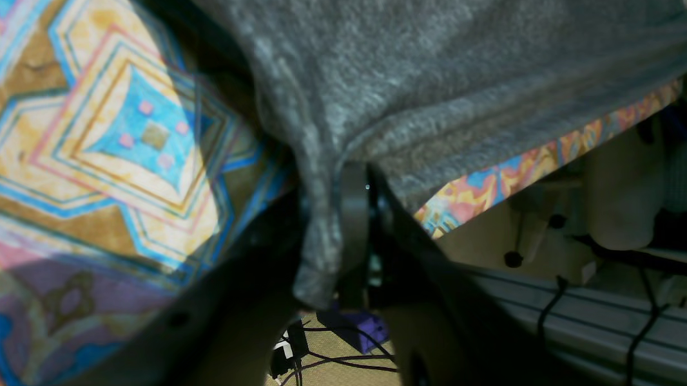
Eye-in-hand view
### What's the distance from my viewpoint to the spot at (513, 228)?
1570 millimeters.

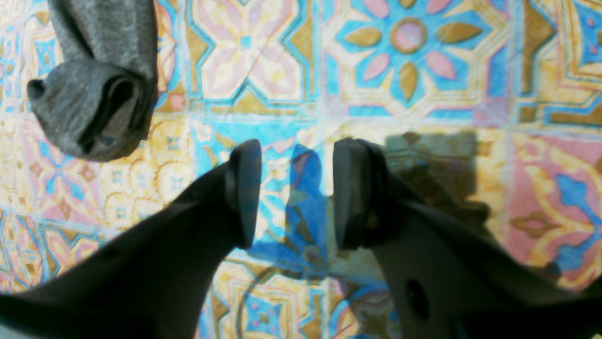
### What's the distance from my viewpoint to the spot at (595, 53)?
123 millimeters.

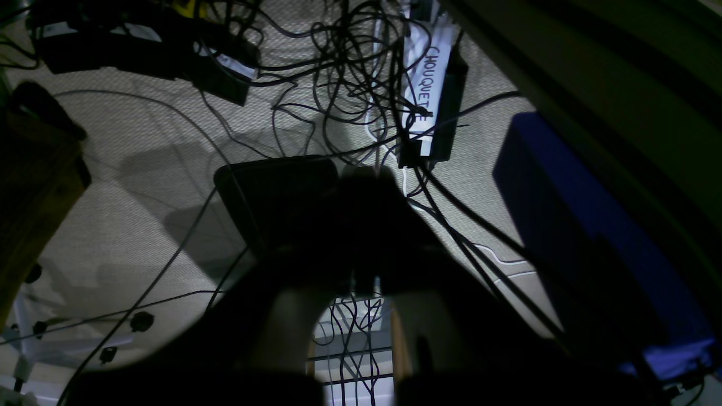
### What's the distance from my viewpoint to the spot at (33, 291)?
1137 millimeters.

